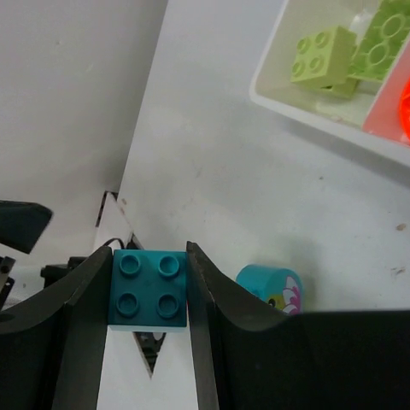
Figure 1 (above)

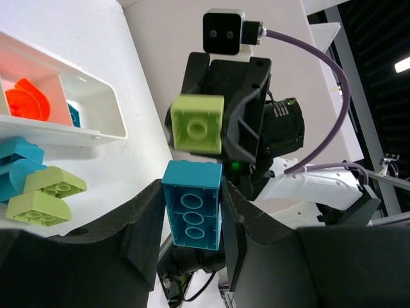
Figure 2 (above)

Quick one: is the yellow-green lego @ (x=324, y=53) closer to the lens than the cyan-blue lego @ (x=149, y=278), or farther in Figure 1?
farther
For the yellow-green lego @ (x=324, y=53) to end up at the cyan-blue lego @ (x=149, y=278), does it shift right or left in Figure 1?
left
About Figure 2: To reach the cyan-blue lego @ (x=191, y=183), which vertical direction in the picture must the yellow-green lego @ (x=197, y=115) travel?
down
